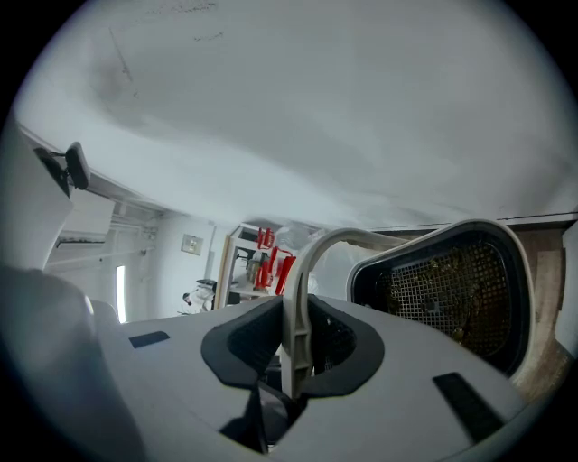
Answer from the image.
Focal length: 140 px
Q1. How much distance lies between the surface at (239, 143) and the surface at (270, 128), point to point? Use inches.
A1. 3.3 inches

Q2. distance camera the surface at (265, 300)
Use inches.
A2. Around 3.7 inches.

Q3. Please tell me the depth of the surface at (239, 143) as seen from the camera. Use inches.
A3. Around 9.1 inches.

